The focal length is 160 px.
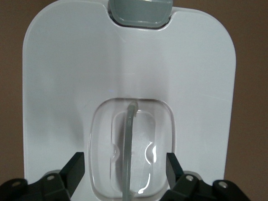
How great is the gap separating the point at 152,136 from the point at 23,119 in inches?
5.52

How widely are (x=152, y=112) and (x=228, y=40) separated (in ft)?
0.382

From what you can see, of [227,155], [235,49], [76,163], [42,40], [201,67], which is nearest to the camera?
[76,163]

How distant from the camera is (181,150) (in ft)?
0.622

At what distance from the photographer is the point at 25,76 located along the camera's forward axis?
0.163 metres

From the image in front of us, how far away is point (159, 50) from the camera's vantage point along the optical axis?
171 millimetres

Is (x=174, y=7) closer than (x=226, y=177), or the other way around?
(x=174, y=7)

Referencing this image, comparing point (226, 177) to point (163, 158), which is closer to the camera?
point (163, 158)

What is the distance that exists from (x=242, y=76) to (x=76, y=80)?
0.246 m

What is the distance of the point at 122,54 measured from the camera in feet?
0.551

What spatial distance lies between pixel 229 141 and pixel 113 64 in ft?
0.763

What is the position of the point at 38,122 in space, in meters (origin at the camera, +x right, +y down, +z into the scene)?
(-0.103, 0.022, 0.170)

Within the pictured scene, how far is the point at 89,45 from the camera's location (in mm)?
164

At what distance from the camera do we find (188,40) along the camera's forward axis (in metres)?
0.173

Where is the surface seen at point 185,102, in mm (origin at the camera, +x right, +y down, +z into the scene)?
(57, 1, 182)

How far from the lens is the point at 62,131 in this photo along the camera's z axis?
17.3 centimetres

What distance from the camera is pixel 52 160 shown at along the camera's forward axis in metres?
0.176
